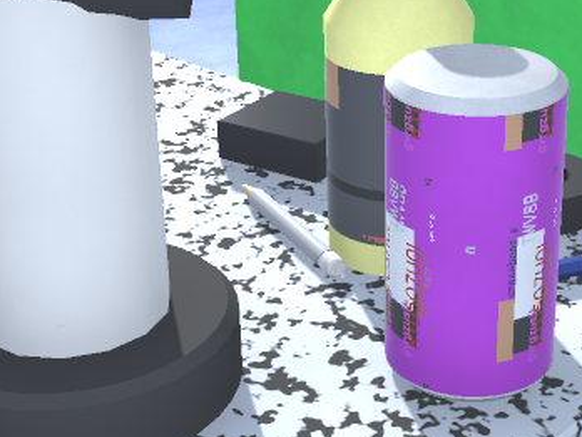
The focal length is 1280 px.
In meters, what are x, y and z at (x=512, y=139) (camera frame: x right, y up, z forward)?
(0.075, 0.027, 0.432)

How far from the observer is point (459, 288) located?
1.500 ft

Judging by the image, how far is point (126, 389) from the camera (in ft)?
1.44

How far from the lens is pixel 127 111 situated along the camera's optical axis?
429mm

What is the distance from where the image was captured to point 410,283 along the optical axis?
0.47 meters

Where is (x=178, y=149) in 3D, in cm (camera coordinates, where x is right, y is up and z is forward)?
(-6.2, 3.8, 70.8)

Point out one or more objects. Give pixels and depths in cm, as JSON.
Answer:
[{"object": "can", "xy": [472, 218], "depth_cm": 44.4}, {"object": "box", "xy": [278, 136], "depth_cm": 66.4}, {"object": "pen", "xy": [295, 231], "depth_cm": 59.6}]

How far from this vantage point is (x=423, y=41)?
20.56 inches

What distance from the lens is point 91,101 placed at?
0.42m

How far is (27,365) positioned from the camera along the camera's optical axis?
0.45 meters

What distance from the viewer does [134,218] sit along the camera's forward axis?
17.56 inches
